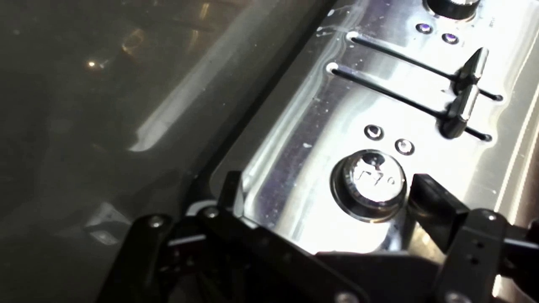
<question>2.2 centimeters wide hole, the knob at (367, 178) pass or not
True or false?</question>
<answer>false</answer>
